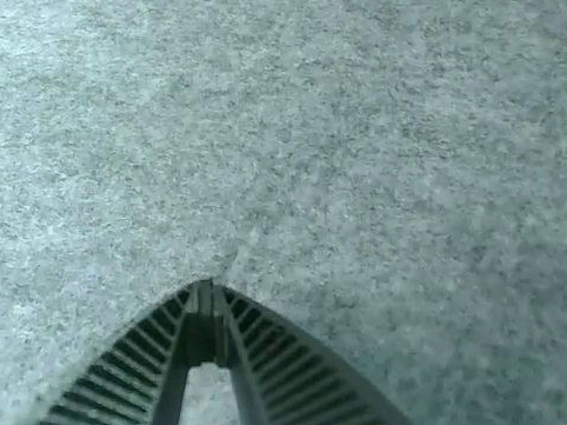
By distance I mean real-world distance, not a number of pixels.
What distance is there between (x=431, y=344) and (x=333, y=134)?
8.8 cm

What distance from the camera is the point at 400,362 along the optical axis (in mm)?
175

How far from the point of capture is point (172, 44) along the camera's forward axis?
0.24 meters

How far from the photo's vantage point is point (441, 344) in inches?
7.04

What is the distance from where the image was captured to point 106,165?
20.7cm

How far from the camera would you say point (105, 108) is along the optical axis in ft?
0.72

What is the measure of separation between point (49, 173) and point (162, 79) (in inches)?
2.48

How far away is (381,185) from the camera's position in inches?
8.10

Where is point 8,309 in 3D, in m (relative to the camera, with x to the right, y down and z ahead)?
(-0.094, 0.033, 0.178)

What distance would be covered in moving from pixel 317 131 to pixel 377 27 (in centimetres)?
6.5

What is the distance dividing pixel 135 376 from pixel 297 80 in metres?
0.16

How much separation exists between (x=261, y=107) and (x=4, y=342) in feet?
0.43

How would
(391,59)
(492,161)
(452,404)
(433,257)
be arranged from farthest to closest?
(391,59) → (492,161) → (433,257) → (452,404)

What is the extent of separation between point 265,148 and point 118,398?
137 millimetres

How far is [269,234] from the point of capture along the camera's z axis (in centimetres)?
19.5

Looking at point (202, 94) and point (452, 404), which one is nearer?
point (452, 404)

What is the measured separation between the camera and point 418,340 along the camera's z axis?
7.05 inches

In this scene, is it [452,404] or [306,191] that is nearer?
[452,404]

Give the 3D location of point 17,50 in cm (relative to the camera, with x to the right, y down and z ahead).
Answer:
(-12.2, -7.4, 23.4)

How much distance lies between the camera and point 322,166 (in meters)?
0.21

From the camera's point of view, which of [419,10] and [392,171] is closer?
[392,171]

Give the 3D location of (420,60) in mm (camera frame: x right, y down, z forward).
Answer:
(60, -66, 237)

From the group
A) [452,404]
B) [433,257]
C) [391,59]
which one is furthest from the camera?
[391,59]
